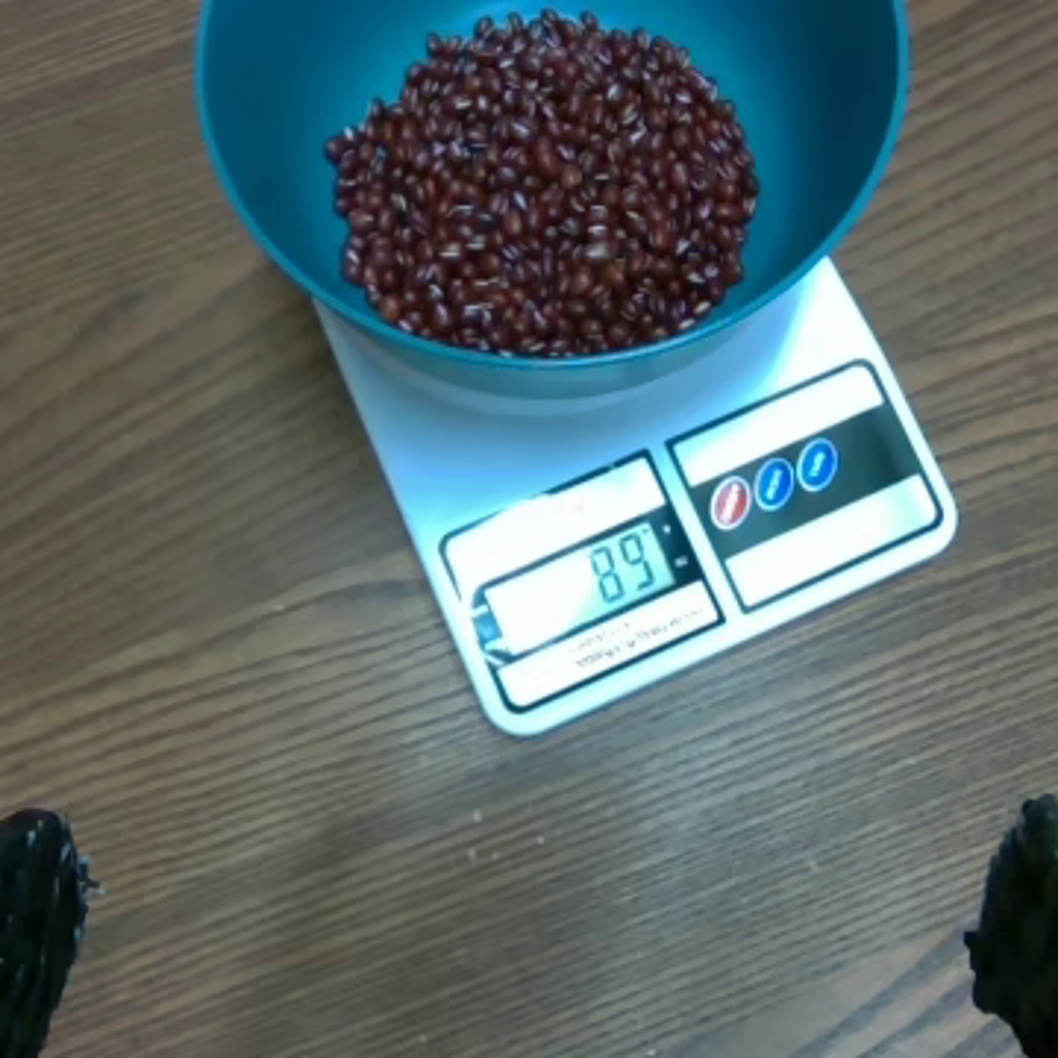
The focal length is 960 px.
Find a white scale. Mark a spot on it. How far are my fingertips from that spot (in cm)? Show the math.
Where the fingertips would meet: at (539, 870), depth ≈ 9.5 cm
White scale: at (645, 518), depth ≈ 28.1 cm
Ahead = object depth - fingertip depth = 28.1 - 9.5 = 18.6 cm
Right of the fingertips ≈ 2.9 cm
Down from the fingertips ≈ -3.8 cm
Total distance = √(ahead² + right² + down²) = √(18.6² + 2.9² + (-3.8)²) = 19.2 cm
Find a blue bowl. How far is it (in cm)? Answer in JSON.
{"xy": [800, 57], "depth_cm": 26.4}
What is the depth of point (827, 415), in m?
0.286
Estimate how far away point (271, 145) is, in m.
0.249
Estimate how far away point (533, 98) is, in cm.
27.5
